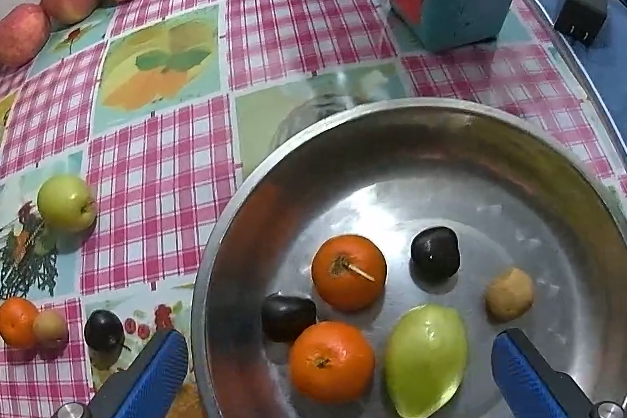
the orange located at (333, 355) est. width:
3.8 cm
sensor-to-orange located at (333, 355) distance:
15.8 cm
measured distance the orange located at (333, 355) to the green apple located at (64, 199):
18.8 cm
